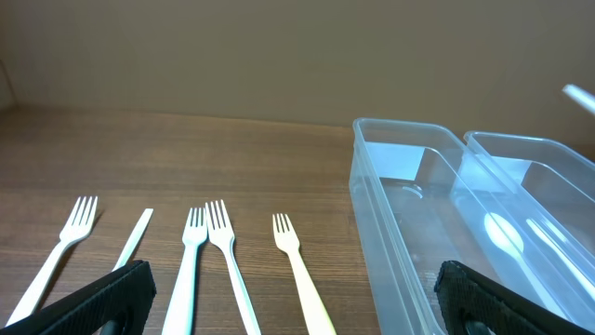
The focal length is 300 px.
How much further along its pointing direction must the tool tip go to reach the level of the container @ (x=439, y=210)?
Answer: 10.8 inches ahead.
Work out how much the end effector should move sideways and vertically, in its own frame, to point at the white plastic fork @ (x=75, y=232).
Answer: Go 9.5 inches to the left and 5.2 inches down.
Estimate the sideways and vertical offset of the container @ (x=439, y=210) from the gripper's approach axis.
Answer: The alignment correction needed for the container @ (x=439, y=210) in gripper coordinates is 7.6 inches to the right and 6.3 inches down.
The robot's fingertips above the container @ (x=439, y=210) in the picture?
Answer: No.
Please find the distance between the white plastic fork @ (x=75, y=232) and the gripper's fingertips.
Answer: Distance is 13.1 inches.
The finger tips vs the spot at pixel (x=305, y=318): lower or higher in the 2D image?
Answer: The finger tips are higher in the 2D image.
